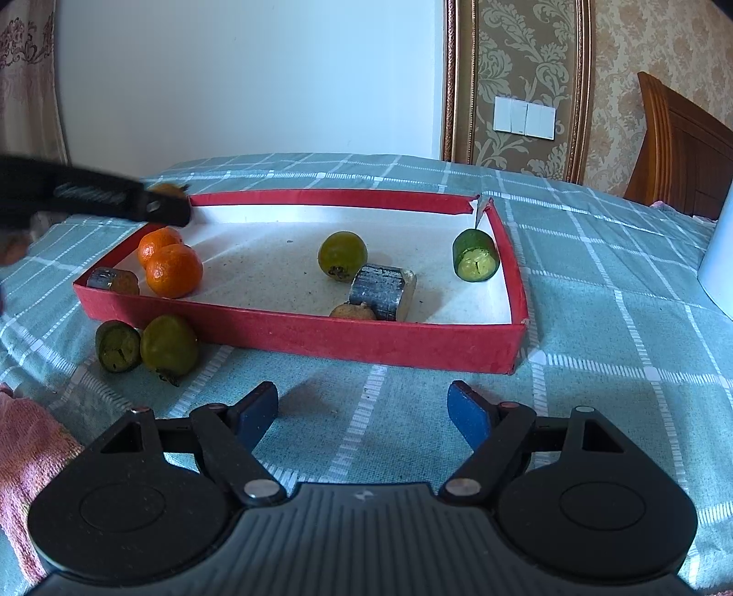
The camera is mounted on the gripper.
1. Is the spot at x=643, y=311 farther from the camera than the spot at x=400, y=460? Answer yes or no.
yes
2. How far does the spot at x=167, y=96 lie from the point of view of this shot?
The z-distance from the camera to the spot at x=167, y=96 is 73.3 centimeters.
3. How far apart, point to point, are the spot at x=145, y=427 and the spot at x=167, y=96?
From the spot at x=145, y=427 to the spot at x=167, y=96 it is 105.1 centimeters.
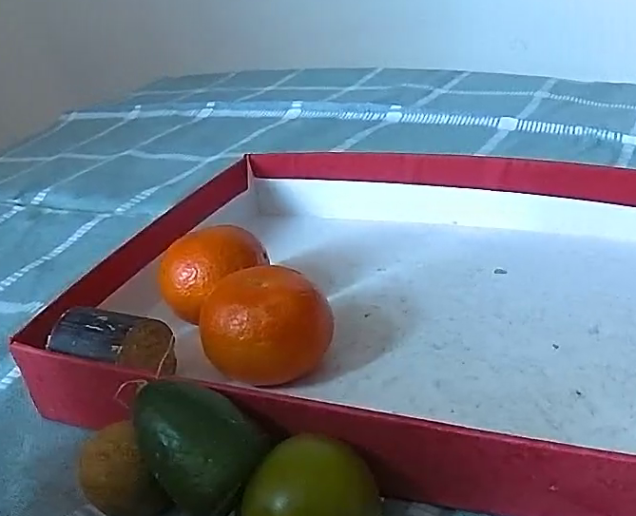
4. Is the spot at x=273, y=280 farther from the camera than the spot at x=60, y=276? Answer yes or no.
no
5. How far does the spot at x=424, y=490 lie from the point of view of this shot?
The z-distance from the camera to the spot at x=424, y=490 is 17.9 centimeters.
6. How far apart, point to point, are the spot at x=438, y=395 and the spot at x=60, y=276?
From the spot at x=438, y=395 to the spot at x=60, y=276 it is 21.9 centimeters.
